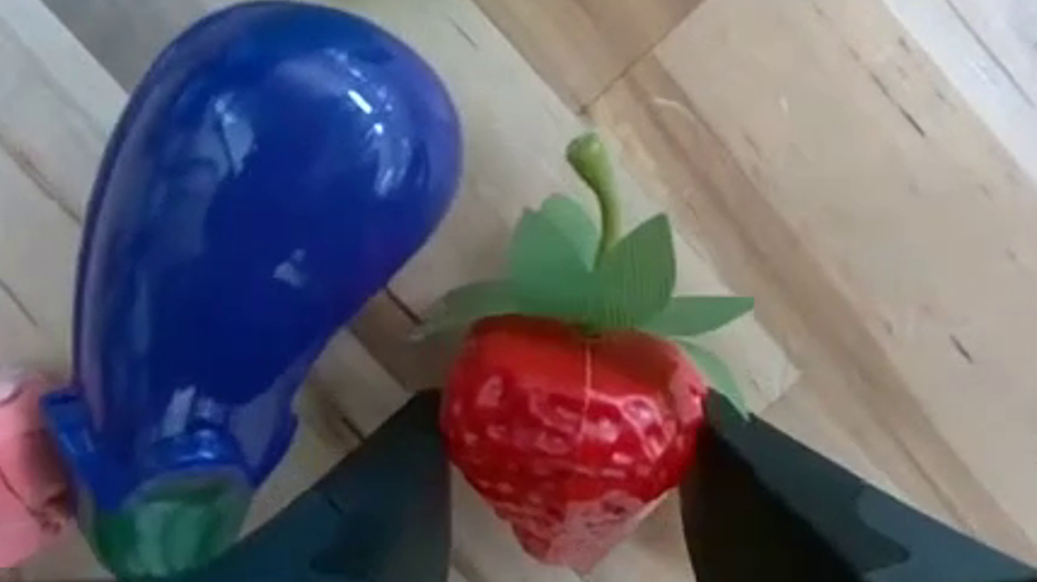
Q: Where should a robot be, left or right of the glossy blue-purple toy eggplant, to pull it away from the side edge of the picture it's nearest? Answer in JSON.
A: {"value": "right"}
Q: Panning which way, right or left, would be a mistake if you want the glossy blue-purple toy eggplant centred in the shot? Answer in JSON.
A: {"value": "right"}
